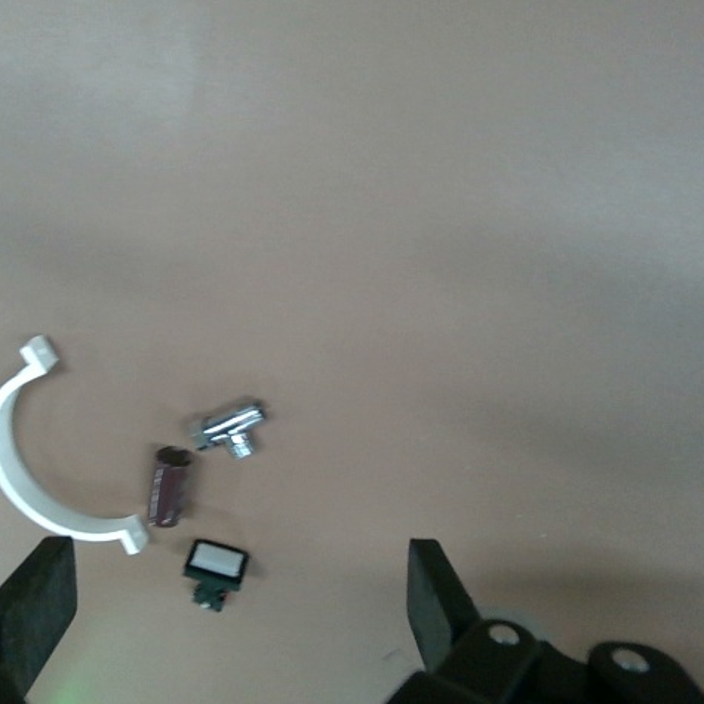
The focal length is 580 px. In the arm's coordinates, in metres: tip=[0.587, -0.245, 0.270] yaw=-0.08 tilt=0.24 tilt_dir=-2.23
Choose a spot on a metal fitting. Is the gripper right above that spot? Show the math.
Metal fitting: pixel (228, 430)
Going straight down, the gripper lands at: (312, 333)
Gap right in the image ≈ -0.063 m
Gap up in the image ≈ -0.075 m
Image right, in the arm's axes = (cos(yaw), sin(yaw)) = (cos(-0.08), sin(-0.08)) = (0.997, -0.080)
Image up, in the arm's axes = (-sin(yaw), cos(yaw)) = (0.080, 0.997)
Move = gap right · image right + gap up · image up = -0.063 · (0.997, -0.080) + (-0.075) · (0.080, 0.997) = (-0.069, -0.070) m
New position = tip + move = (0.587, -0.245) + (-0.069, -0.070) = (0.518, -0.315) m
Length of the move = √((-0.069)² + (-0.070)²) = 0.098 m
Lined up (within 0.02 m)? 0.098 ≥ 0.02, so no
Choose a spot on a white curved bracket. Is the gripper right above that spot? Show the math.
White curved bracket: pixel (8, 467)
Going straight down, the gripper lands at: (312, 333)
Gap right in the image ≈ -0.260 m
Gap up in the image ≈ -0.121 m
Image right, in the arm's axes = (cos(yaw), sin(yaw)) = (cos(-0.08), sin(-0.08)) = (0.997, -0.080)
Image up, in the arm's axes = (-sin(yaw), cos(yaw)) = (0.080, 0.997)
Move = gap right · image right + gap up · image up = -0.260 · (0.997, -0.080) + (-0.121) · (0.080, 0.997) = (-0.269, -0.100) m
New position = tip + move = (0.587, -0.245) + (-0.269, -0.100) = (0.318, -0.345) m
Length of the move = √((-0.269)² + (-0.100)²) = 0.287 m
Lined up (within 0.02 m)? 0.287 ≥ 0.02, so no
